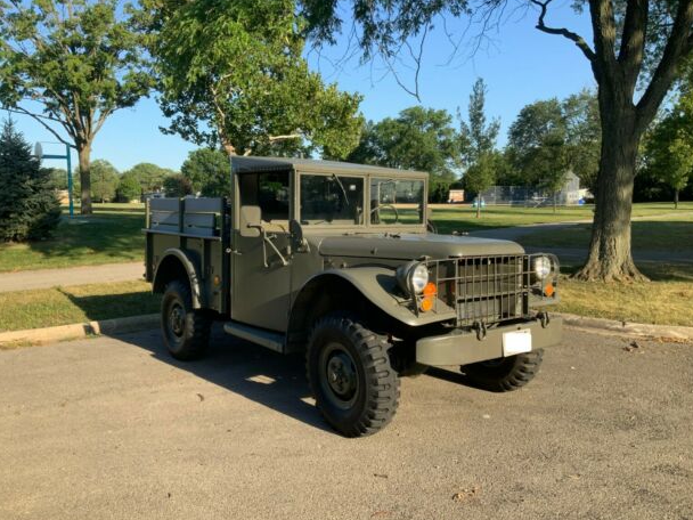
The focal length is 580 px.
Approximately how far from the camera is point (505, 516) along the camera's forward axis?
9.71ft

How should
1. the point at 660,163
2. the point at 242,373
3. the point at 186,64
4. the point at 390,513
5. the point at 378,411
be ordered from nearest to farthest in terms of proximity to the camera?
1. the point at 390,513
2. the point at 378,411
3. the point at 242,373
4. the point at 186,64
5. the point at 660,163

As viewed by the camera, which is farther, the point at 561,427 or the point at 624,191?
the point at 624,191

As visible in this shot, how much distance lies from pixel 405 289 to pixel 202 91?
15873 millimetres

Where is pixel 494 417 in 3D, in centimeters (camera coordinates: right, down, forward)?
(110, 118, 433)

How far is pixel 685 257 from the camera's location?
12959mm

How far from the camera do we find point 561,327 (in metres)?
4.43

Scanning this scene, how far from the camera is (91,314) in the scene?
25.6 feet

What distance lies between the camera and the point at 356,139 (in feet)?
79.8

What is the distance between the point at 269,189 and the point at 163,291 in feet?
7.46

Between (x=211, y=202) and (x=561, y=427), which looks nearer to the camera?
(x=561, y=427)

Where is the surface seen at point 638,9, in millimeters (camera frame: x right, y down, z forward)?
(4720, -4041, 9350)

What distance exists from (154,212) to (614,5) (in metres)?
11.3

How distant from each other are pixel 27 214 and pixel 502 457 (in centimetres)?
1591

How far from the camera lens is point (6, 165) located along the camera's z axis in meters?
16.0

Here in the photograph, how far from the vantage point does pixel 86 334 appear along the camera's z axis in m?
7.14

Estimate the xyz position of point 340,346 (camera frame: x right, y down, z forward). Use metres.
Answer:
(-0.04, 0.60, 4.01)

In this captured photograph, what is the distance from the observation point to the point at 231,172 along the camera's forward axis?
5290 millimetres

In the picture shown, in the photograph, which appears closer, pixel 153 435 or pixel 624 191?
pixel 153 435

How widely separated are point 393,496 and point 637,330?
5.00 metres

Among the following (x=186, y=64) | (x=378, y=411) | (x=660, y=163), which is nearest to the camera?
(x=378, y=411)

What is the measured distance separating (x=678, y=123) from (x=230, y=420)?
70.6 feet

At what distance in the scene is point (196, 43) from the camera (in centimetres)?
798
